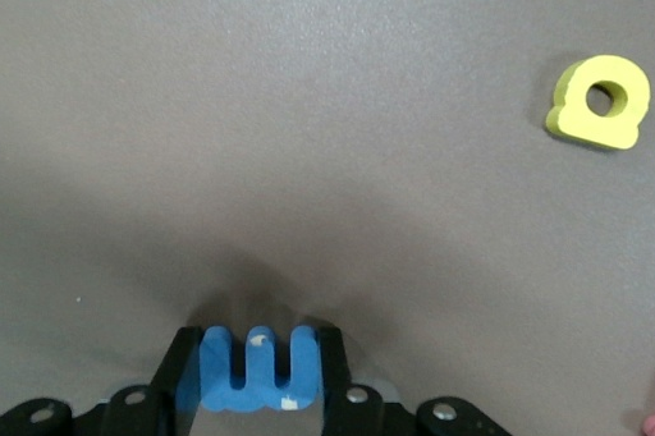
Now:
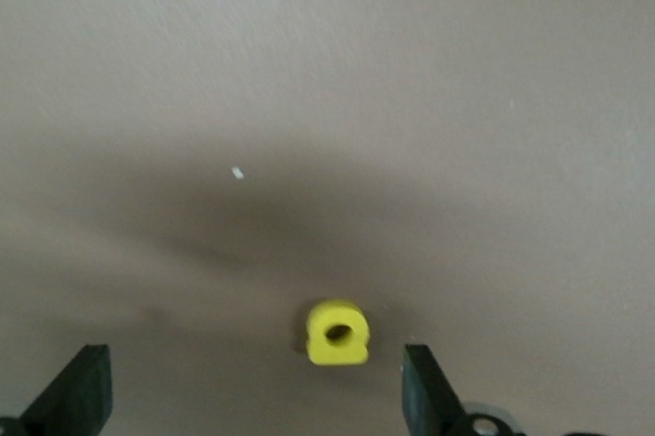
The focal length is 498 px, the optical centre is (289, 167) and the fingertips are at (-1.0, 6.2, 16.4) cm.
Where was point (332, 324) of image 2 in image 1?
[600, 82]
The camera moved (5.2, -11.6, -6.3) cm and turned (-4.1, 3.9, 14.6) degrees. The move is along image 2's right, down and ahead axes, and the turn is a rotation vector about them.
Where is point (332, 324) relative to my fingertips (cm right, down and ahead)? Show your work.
In image 1: (600, 82)
Lens distortion: small
With the camera's turn undone = (600, 82) rotated by (4.1, -3.9, -14.6) degrees = (526, -22)
Shift in y = -22 - 324 = -346 px
Pixels from centre = -22 - 167 = -189 px
Depth = (focal length * move down - pixels from centre * move ahead) / shift = (498 * (-11.6) - (-189) * (-6.3)) / (-346) = (-5776.8 - 1190.7) / (-346) = -6967.5 / (-346) = 20.1 cm
Right of the camera = (x - centre x) * depth / focal length = (332 - 289) * 20.1 / 498 = 1.7 cm
Down from the camera = (y - centre y) * depth / focal length = (324 - 167) * 20.1 / 498 = 6.3 cm
Offset = (right, down, depth) - fingertips = (1.7, 6.3, 20.1) - (-1.0, 6.2, 16.4) = (2.7, 0.1, 3.7) cm
Between the fingers? no
